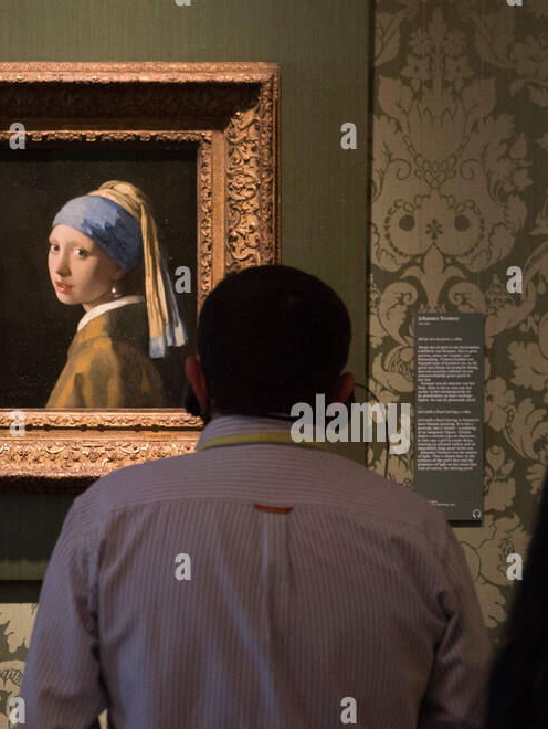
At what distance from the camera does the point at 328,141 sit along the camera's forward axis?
3.08 metres

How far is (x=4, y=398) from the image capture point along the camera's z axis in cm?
307

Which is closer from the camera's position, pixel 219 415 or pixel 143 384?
pixel 219 415

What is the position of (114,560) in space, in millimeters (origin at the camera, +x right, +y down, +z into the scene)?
(-210, 258, 1652)

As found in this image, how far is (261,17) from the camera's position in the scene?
310 cm

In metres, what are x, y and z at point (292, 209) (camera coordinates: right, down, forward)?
(0.05, -0.37, 3.07)

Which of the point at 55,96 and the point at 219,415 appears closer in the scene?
the point at 219,415

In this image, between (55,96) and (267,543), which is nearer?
(267,543)

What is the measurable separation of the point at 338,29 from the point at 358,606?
6.02 feet

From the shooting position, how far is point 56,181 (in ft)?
10.2

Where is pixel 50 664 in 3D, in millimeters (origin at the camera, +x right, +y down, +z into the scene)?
(-302, 405, 1689)

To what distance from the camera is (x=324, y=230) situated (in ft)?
10.0

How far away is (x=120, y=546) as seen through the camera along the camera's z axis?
1653mm

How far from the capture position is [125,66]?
3063mm

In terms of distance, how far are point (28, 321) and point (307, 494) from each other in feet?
5.16

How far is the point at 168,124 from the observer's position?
309cm

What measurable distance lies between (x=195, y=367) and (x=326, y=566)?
1.16 feet

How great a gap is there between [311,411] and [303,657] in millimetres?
365

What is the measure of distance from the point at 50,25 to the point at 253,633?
6.51 feet

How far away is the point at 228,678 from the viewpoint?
1.58 meters

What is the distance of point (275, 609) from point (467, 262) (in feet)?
5.45
